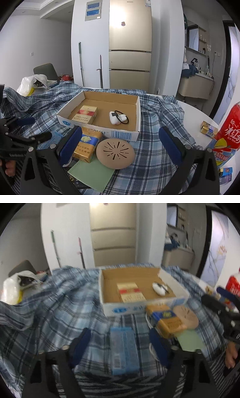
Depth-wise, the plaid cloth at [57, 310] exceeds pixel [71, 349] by six inches.
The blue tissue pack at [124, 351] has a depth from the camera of five inches.
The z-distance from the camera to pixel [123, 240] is thirty-six inches.
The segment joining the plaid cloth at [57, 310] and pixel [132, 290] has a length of eight inches.
